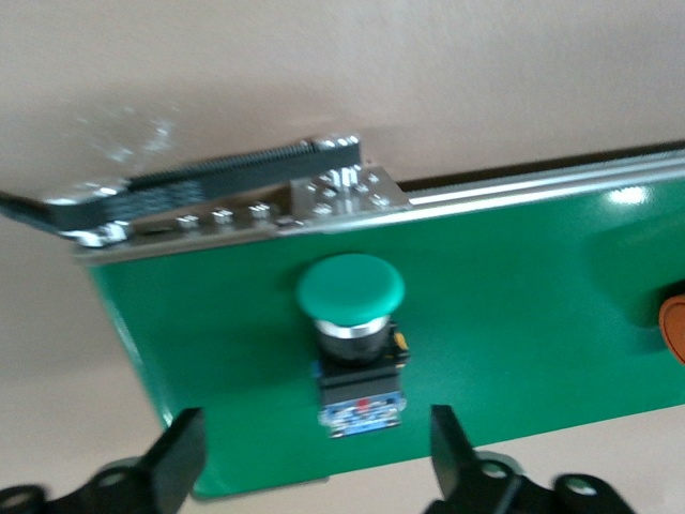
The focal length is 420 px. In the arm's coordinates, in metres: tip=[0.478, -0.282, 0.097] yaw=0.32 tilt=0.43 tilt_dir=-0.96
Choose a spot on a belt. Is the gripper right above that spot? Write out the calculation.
Belt: at (514, 311)
Spot straight below the gripper: (315, 377)
Error right in the image ≈ 0.095 m
Error up in the image ≈ 0.019 m
Image right, in the arm's axes = (cos(yaw), sin(yaw)) = (cos(0.32), sin(0.32)) = (0.949, 0.315)
Image up, in the arm's axes = (-sin(yaw), cos(yaw)) = (-0.315, 0.949)
Move = error right × image right + error up × image up = 0.095 × (0.949, 0.315) + 0.019 × (-0.315, 0.949) = (0.084, 0.048) m
Goal = tip + move = (0.478, -0.282) + (0.084, 0.048) = (0.562, -0.234) m
Distance to move = √(0.084² + 0.048²) = 0.097 m
Lined up (within 0.02 m)? 0.097 ≥ 0.02, so no
